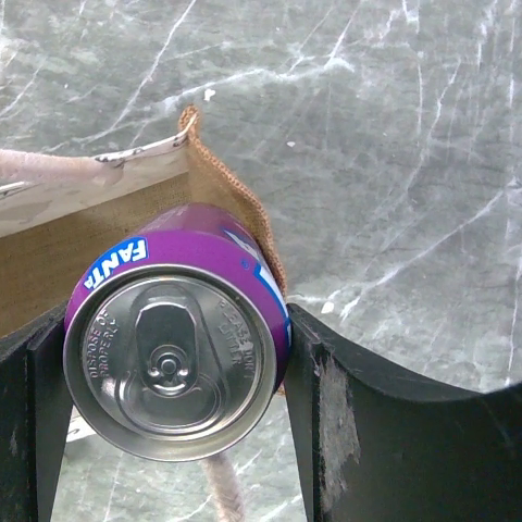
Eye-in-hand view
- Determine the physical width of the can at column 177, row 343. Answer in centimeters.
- 6.4 centimeters
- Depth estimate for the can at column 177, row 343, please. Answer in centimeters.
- 10.9 centimeters
